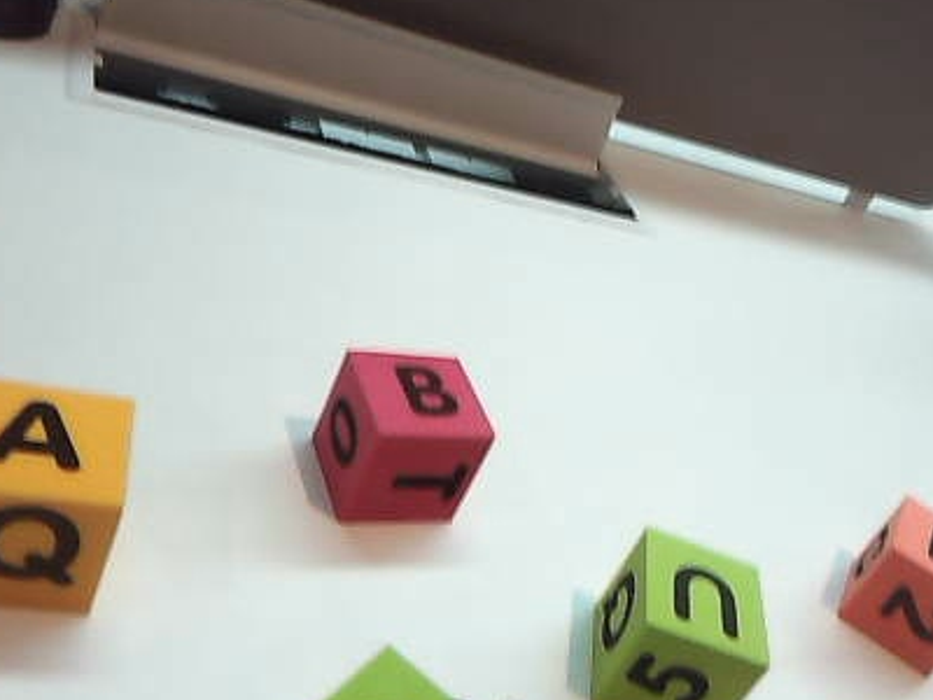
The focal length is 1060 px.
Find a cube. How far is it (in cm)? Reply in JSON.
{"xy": [402, 437], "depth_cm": 40.2}
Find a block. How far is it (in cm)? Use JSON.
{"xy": [33, 481], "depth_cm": 31.3}
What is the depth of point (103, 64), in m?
0.64
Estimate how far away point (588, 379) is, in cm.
58.7
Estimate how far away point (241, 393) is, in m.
0.46
